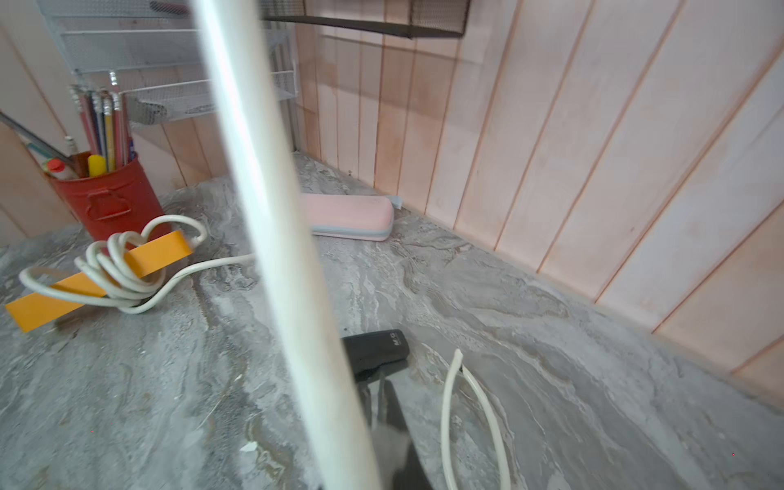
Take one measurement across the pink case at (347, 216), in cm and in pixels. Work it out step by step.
True size ≈ 6.9 cm
Edge pixels: (347, 237), (348, 195)
Apparent size = √((348 − 347)² + (237 − 195)²) = 42 px
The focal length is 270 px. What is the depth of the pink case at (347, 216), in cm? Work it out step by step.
Depth = focal length × true size / apparent size = 270 × 6.9 / 42 = 44.4 cm
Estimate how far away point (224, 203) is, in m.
0.505
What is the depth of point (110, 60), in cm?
42.3
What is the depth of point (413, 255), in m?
0.414
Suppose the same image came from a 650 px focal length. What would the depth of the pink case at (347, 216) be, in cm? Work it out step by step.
Depth = focal length × true size / apparent size = 650 × 6.9 / 42 = 106.8 cm
